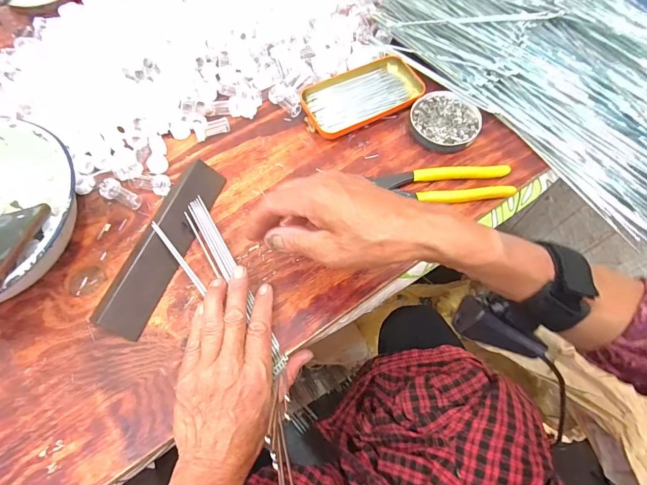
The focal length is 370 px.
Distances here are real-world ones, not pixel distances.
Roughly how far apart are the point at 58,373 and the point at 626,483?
0.847m

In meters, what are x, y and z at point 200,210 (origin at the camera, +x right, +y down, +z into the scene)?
(-0.130, -0.034, 0.395)

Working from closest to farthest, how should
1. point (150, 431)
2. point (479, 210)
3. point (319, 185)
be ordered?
point (319, 185) → point (150, 431) → point (479, 210)

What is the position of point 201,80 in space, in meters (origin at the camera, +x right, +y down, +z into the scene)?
(-0.156, -0.208, 0.482)

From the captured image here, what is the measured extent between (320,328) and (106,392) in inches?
7.95

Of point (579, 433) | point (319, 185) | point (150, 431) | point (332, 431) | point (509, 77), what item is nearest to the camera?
point (319, 185)

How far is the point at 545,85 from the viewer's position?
0.449m

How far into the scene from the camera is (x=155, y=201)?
41.9cm

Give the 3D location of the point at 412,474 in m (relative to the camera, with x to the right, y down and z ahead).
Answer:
(0.107, 0.280, 0.449)

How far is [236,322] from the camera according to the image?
0.330 m

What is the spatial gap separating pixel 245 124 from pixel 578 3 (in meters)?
0.429

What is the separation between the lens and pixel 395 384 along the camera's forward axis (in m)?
0.543

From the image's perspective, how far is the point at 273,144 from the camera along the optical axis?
17.86 inches

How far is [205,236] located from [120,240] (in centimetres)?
9.8

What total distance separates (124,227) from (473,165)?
0.398m

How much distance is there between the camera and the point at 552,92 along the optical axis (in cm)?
44.6

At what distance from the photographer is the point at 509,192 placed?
410 millimetres

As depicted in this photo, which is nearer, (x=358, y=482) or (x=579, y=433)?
(x=358, y=482)

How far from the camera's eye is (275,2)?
0.535 meters

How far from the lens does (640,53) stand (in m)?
0.444

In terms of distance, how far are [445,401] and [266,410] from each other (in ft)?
0.813

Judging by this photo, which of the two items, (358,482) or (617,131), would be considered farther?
(358,482)
